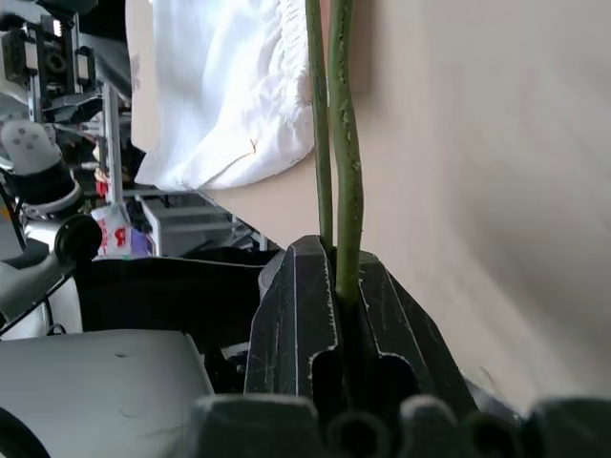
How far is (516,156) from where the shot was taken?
111 mm

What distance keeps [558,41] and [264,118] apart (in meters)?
0.152

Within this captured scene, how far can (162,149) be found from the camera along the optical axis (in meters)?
0.383

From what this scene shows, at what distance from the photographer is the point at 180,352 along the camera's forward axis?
342 mm

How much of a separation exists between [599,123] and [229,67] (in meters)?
0.223

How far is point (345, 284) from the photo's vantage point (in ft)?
0.222

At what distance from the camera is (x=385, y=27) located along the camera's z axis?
14.4cm

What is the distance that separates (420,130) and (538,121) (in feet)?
0.132

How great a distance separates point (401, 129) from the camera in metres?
0.144

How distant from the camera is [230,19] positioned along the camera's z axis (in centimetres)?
25.0

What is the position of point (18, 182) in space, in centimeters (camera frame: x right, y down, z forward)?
(-30.3, -4.9, 40.2)

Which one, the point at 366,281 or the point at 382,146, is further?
the point at 382,146

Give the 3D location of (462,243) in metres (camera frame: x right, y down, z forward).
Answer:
(0.056, 0.005, 0.129)

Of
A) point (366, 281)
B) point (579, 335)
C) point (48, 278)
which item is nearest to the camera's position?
point (366, 281)

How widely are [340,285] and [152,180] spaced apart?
368 mm

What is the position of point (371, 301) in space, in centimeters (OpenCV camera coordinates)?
(1.2, 1.3, 6.6)

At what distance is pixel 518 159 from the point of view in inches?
4.34

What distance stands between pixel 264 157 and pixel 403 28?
0.357 ft

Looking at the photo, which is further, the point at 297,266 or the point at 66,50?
the point at 66,50

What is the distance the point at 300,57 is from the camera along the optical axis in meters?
0.183

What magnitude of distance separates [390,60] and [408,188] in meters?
0.049

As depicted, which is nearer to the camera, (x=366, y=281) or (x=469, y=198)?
(x=366, y=281)

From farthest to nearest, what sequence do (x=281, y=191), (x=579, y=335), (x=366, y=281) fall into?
(x=281, y=191), (x=579, y=335), (x=366, y=281)
